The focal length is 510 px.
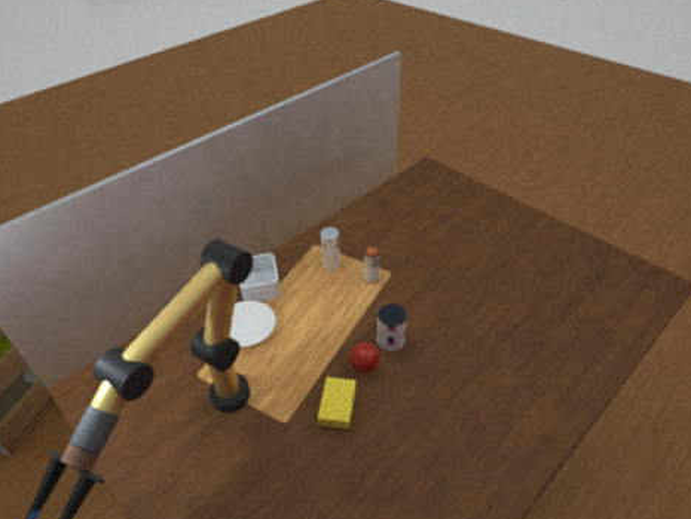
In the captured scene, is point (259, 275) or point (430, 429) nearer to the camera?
point (430, 429)

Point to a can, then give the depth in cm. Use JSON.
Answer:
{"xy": [330, 249], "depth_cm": 151.1}

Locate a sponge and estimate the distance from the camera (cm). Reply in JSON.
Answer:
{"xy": [338, 403], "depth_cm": 119.7}

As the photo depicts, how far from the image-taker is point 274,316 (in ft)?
4.66

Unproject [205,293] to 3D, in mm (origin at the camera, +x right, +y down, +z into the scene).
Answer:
(-275, 68, 1012)

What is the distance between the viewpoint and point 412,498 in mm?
1074

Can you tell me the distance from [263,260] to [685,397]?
1.93 meters

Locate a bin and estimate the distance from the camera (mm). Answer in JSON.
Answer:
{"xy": [260, 275], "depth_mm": 1564}

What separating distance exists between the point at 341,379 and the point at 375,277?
368 mm

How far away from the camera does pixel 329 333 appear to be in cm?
139.7

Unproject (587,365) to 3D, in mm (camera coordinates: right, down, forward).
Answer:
(610, 267, 1299)

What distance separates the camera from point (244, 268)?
41.33 inches

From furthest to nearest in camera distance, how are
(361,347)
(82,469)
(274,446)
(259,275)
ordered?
1. (259,275)
2. (361,347)
3. (274,446)
4. (82,469)

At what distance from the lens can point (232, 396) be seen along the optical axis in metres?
1.22

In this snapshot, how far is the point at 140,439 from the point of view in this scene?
1189 mm

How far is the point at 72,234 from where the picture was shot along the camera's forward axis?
1316 millimetres

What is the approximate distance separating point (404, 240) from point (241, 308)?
1.866 ft

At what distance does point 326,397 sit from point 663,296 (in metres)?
1.00

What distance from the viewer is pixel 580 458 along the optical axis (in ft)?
6.70

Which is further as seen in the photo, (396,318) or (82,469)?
(396,318)
